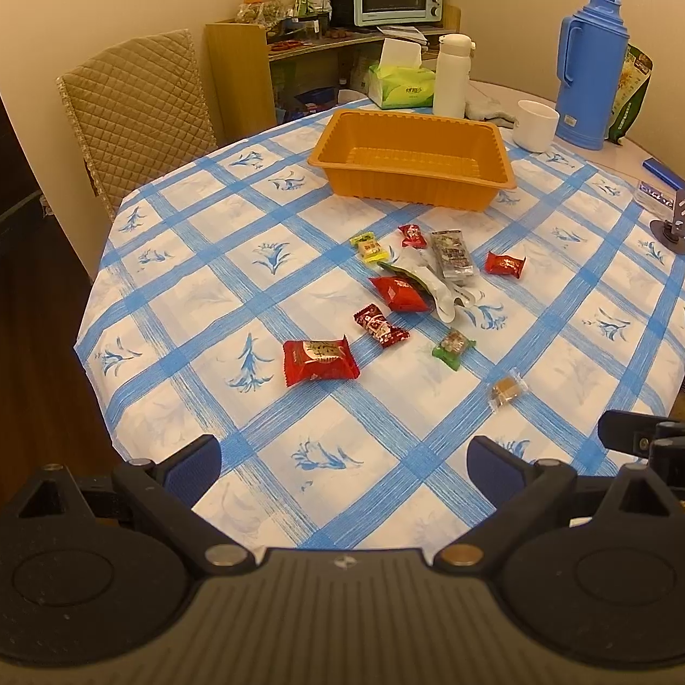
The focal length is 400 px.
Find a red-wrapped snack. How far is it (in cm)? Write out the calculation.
Location: (305, 359)
Edge pixels: (283, 364), (352, 356)
Span in the image = sqrt((352 - 283)^2 + (364 - 356)^2) = 69 px
Physical span: about 6.3 cm
Depth = focal length * physical span / span in the image = 400 * 6.3 / 69 = 36.5 cm
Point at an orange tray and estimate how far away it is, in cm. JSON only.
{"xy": [407, 157], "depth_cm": 61.9}
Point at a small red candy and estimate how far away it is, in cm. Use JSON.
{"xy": [496, 264], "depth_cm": 44.9}
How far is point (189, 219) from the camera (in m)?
0.539
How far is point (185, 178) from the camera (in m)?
0.614
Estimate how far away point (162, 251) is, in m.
0.500
